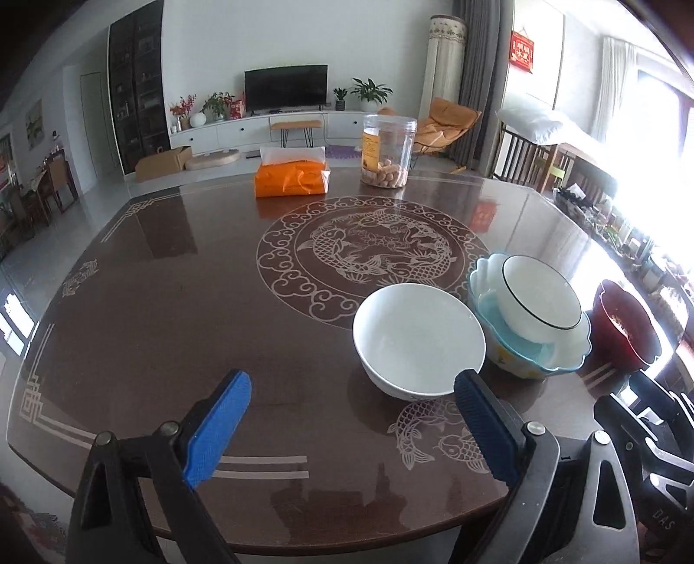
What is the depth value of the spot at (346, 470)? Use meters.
around 0.179 meters
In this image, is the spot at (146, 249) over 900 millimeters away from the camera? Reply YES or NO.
NO
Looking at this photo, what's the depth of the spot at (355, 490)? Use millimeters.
around 168 millimeters
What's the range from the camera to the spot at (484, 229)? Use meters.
around 0.455 meters
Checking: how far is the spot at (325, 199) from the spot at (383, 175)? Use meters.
around 0.139 meters
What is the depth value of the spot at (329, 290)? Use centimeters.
around 31.7 centimeters
